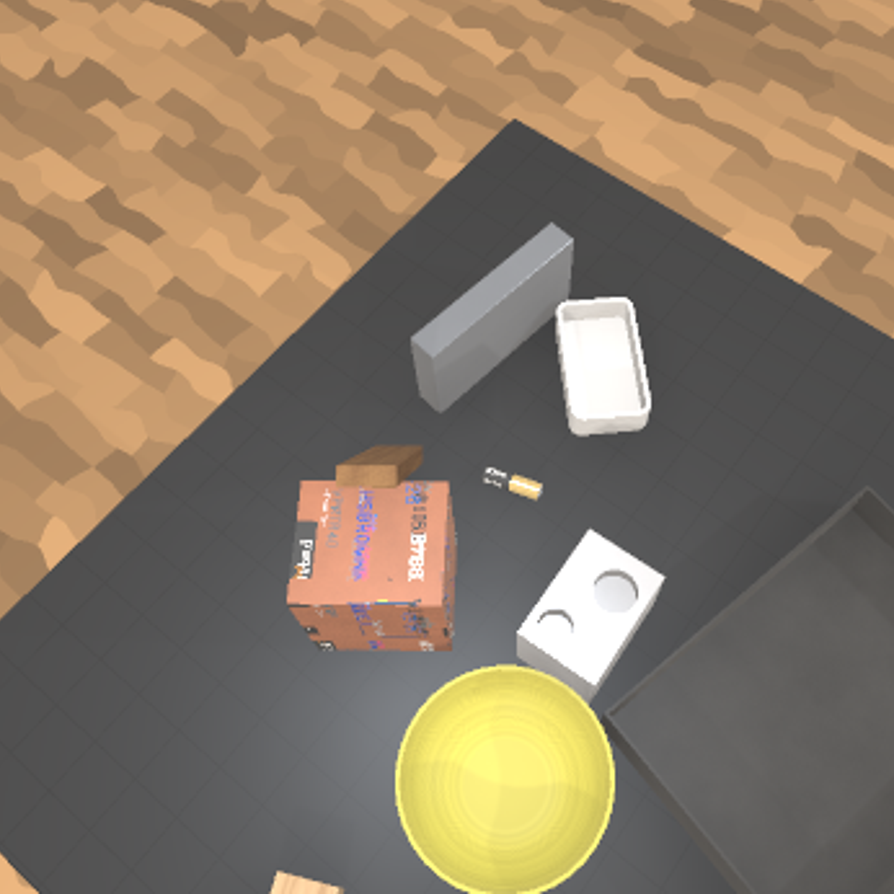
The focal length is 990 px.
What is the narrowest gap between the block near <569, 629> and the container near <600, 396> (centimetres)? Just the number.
11.3

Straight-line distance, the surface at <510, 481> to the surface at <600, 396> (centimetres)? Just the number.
11.8

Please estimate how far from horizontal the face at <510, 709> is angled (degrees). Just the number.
38

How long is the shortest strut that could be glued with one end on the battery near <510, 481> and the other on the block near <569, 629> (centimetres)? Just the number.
6.3

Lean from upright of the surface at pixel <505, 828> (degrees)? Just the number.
88

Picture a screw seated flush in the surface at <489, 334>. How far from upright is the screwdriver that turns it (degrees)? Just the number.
90

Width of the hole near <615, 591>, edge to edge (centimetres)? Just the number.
3.3

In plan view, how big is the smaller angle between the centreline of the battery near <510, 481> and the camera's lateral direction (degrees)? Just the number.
23

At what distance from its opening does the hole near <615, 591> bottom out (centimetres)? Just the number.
1.4

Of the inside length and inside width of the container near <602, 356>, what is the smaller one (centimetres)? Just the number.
6.1

